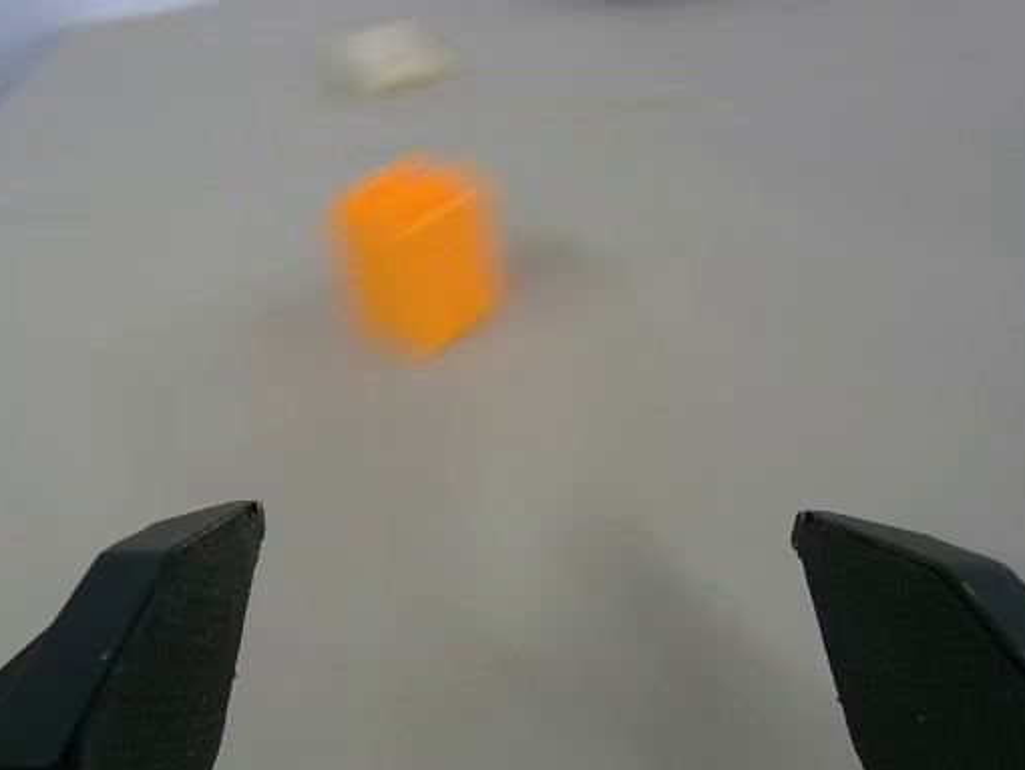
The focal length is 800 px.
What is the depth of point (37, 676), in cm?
6.1
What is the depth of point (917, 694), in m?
0.076
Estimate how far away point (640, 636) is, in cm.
12.1
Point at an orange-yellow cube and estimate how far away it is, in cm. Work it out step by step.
Position in the image: (417, 222)
Edges: (400, 161), (444, 347)
Size in the image = √((444 − 400)² + (347 − 161)²) = 191 px
Real size ≈ 5.2 cm
Depth = focal length × real size / size in the image = 800 × 5.2 / 191 = 21.8 cm
